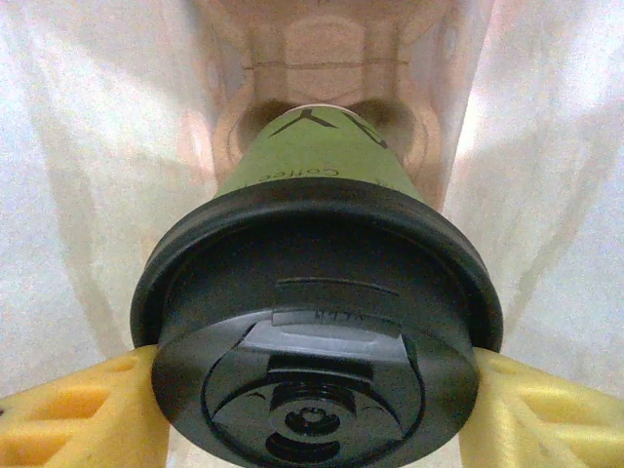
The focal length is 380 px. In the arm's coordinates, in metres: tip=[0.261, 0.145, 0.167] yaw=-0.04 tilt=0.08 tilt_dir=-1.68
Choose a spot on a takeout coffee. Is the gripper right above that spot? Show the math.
Takeout coffee: at (317, 322)
Going straight down, the gripper lands at: (315, 371)
Gap right in the image ≈ 0.000 m
Gap up in the image ≈ 0.033 m
Image right, in the arm's axes = (cos(yaw), sin(yaw)) = (cos(-0.04), sin(-0.04)) = (0.999, -0.040)
Image up, in the arm's axes = (-sin(yaw), cos(yaw)) = (0.040, 0.999)
Move = gap right × image right + gap up × image up = 0.000 × (0.999, -0.040) + 0.033 × (0.040, 0.999) = (0.001, 0.033) m
Goal = tip + move = (0.261, 0.145) + (0.001, 0.033) = (0.262, 0.178) m
Length of the move = √(0.001² + 0.033²) = 0.033 m
Lined up (within 0.02 m)? 0.033 ≥ 0.02, so no
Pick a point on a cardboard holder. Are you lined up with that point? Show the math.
Cardboard holder: at (322, 58)
Going straight down, the gripper lands at: (315, 371)
Gap right in the image ≈ 0.002 m
Gap up in the image ≈ 0.056 m
Image right, in the arm's axes = (cos(yaw), sin(yaw)) = (cos(-0.04), sin(-0.04)) = (0.999, -0.040)
Image up, in the arm's axes = (-sin(yaw), cos(yaw)) = (0.040, 0.999)
Move = gap right × image right + gap up × image up = 0.002 × (0.999, -0.040) + 0.056 × (0.040, 0.999) = (0.004, 0.056) m
Goal = tip + move = (0.261, 0.145) + (0.004, 0.056) = (0.265, 0.201) m
Length of the move = √(0.004² + 0.056²) = 0.056 m
Lined up (within 0.02 m)? 0.056 ≥ 0.02, so no
